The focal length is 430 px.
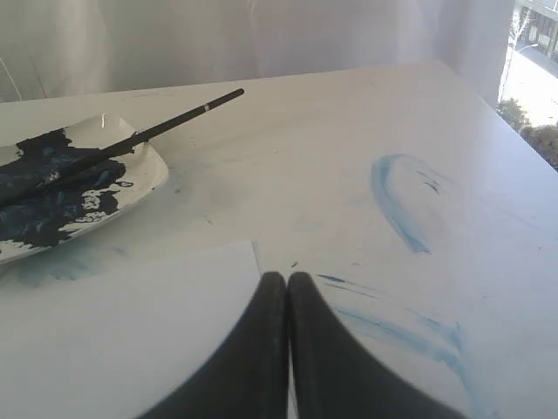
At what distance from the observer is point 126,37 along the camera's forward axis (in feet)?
2.502

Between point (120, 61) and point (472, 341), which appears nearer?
point (472, 341)

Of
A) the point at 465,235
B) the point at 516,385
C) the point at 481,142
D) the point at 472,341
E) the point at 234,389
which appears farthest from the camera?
the point at 481,142

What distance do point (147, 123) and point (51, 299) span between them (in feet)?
1.081

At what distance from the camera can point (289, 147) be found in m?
0.528

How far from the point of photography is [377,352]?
0.941 feet

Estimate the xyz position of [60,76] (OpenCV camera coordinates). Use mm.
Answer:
(-400, -210, 799)

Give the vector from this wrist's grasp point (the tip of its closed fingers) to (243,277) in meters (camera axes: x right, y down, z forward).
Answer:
(-0.030, 0.037, 0.233)

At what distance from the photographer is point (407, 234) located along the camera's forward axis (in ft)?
1.245

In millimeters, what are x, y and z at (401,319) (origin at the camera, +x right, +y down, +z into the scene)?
(88, 91, 307)

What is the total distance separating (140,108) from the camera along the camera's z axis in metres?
0.672

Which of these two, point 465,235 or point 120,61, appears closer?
point 465,235

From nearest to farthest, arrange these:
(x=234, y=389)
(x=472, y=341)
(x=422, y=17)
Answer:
(x=234, y=389) < (x=472, y=341) < (x=422, y=17)

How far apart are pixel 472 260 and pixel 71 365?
0.310 metres

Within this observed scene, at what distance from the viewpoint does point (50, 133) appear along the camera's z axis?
0.576 m

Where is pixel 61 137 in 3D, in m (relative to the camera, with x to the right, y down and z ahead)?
(-0.287, -0.070, 0.574)

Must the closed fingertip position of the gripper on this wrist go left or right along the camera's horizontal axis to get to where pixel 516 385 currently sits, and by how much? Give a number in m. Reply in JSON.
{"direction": "right", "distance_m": 0.142}

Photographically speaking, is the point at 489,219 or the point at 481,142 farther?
the point at 481,142

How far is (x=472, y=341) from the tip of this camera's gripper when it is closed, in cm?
22.1

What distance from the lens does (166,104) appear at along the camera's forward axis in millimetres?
678

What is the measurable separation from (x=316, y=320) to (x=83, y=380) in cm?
26.1

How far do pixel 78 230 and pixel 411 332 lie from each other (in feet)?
0.983

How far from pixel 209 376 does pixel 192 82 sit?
0.788 meters

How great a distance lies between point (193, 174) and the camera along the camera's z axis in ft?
1.624

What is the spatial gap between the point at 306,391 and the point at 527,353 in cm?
27.1

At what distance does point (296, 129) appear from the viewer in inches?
22.31

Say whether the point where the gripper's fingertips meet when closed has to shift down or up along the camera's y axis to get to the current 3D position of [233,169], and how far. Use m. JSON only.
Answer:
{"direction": "up", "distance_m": 0.058}
